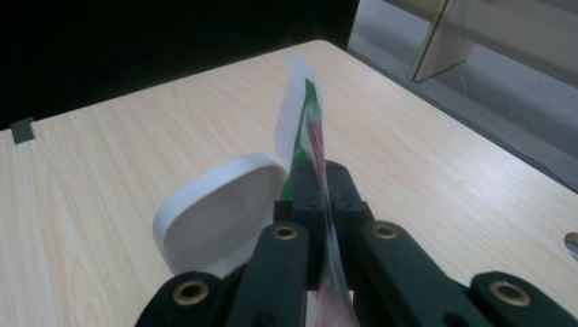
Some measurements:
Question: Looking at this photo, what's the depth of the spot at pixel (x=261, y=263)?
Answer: Somewhere near 6.1 centimeters.

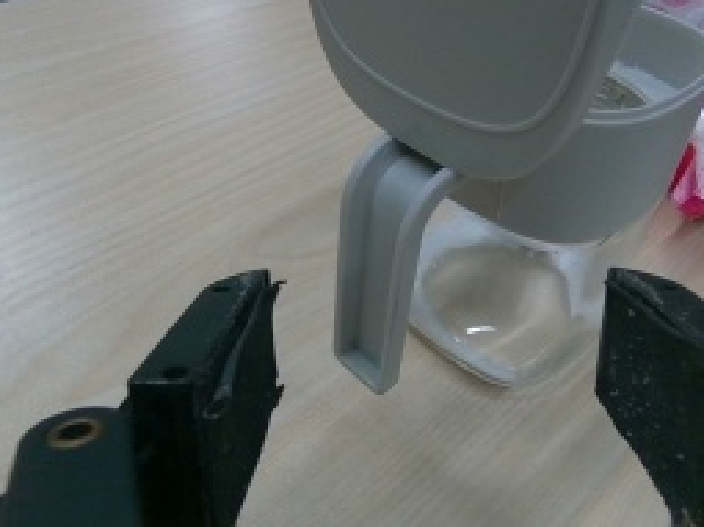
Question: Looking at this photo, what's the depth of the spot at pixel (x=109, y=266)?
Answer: Somewhere near 24.7 centimeters.

